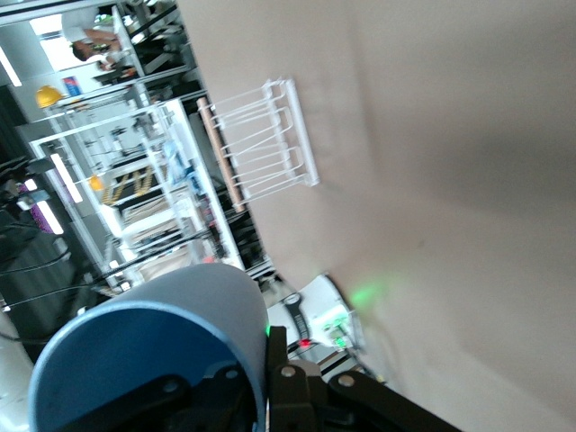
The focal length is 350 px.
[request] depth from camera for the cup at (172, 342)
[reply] The cup at (172, 342) sits 7.4 inches from the camera.
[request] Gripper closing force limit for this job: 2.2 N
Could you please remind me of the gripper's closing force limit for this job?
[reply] The gripper's closing force limit is 2.2 N.
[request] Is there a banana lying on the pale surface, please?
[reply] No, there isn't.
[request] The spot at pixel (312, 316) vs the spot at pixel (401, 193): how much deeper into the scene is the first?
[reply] Along the optical axis, the spot at pixel (312, 316) is offset behind the spot at pixel (401, 193) by 17.7 inches.
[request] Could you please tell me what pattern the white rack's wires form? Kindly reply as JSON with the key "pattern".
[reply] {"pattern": "parallel bars"}
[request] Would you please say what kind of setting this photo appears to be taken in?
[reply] An indoor workshop or lab
